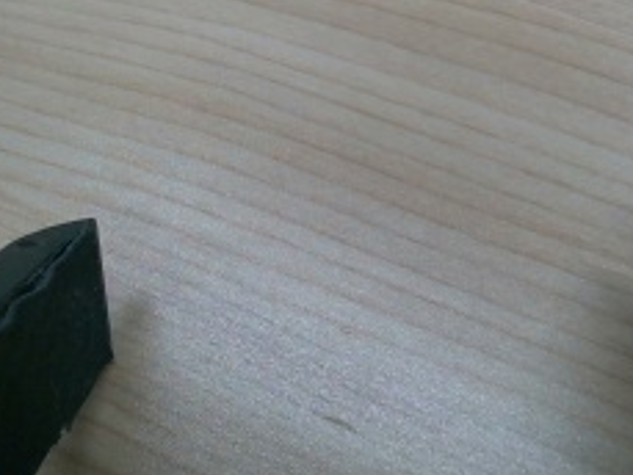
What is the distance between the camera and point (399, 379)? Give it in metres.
0.096
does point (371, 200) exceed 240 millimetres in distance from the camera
no
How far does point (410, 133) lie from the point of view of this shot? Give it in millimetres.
115
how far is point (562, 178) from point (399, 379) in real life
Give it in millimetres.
49
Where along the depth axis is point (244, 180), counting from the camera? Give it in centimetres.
11.1
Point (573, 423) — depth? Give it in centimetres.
9.2
